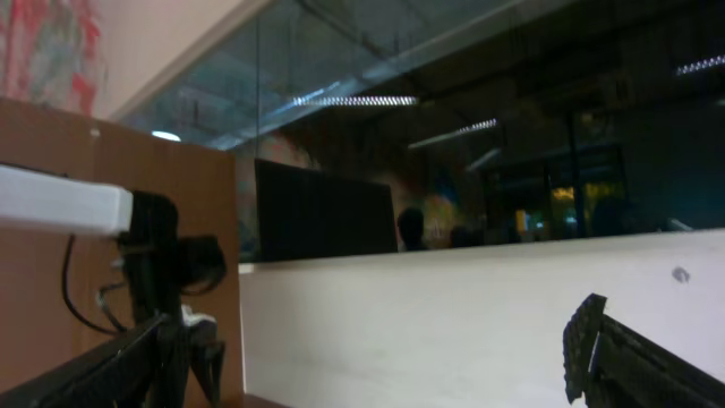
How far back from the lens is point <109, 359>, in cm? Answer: 6.6 cm.
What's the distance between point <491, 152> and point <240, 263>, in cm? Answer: 327.6 cm.
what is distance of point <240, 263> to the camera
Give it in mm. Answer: 1187 mm.
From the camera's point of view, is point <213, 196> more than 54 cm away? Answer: Yes.
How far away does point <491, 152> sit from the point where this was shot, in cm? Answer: 385.0 cm.
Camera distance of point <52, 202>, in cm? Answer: 38.0 cm.
